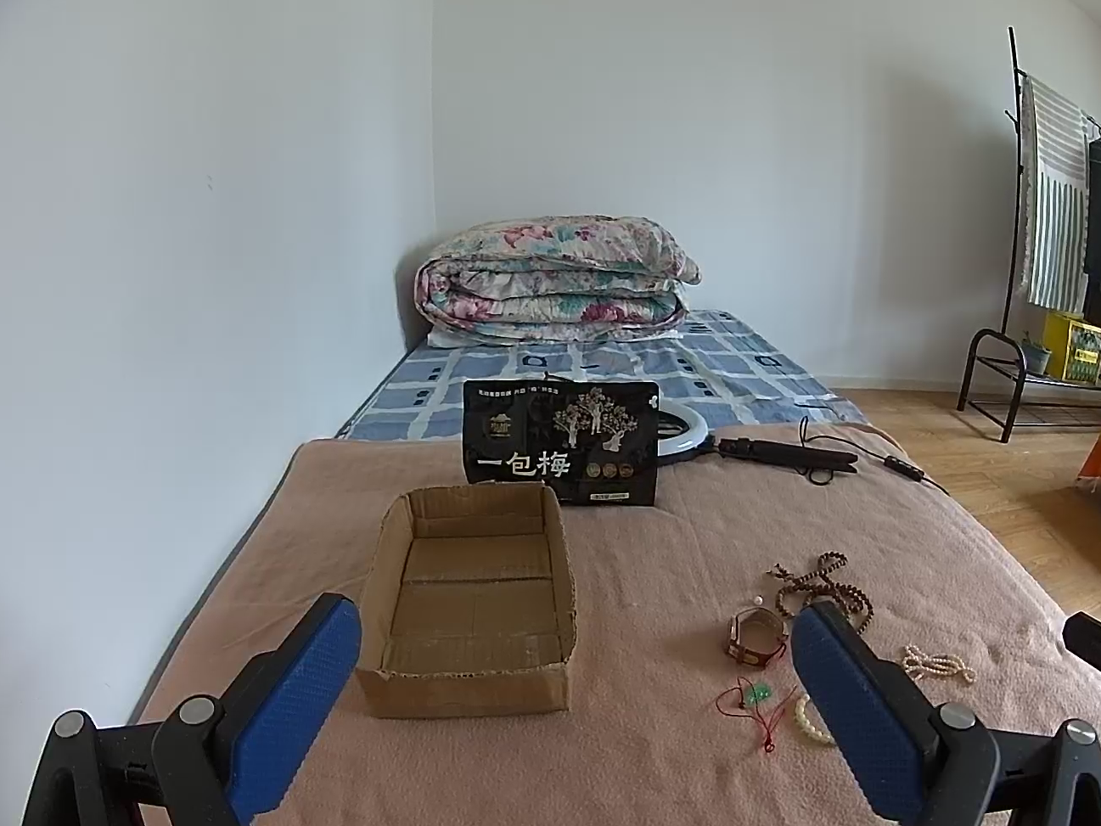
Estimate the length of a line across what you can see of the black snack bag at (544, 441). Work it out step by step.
Physical span ~ 23.3 cm
Opposite edges: (463, 439), (656, 444)
Span in pixels = sqrt((656 - 463)**2 + (444 - 439)**2) = 193 px
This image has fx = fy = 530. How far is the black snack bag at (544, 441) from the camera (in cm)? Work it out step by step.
Depth = focal length * physical span / span in pixels = 530 * 23.3 / 193 = 64.0 cm
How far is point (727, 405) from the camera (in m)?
0.963
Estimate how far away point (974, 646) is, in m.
0.377
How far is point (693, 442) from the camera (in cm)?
74.3
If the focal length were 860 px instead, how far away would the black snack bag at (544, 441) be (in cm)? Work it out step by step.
Depth = focal length * physical span / span in pixels = 860 * 23.3 / 193 = 103.8 cm
